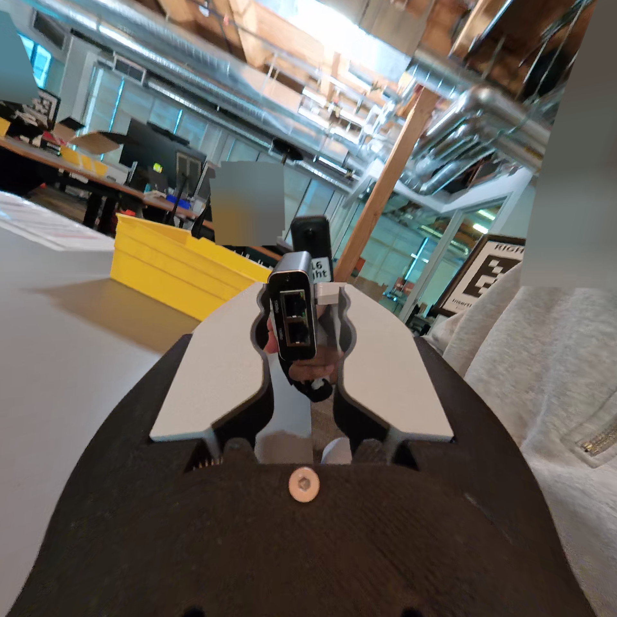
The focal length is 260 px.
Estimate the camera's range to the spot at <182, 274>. 40 cm
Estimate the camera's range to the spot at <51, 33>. 493 cm
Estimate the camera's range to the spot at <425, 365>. 8 cm
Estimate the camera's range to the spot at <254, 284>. 13 cm
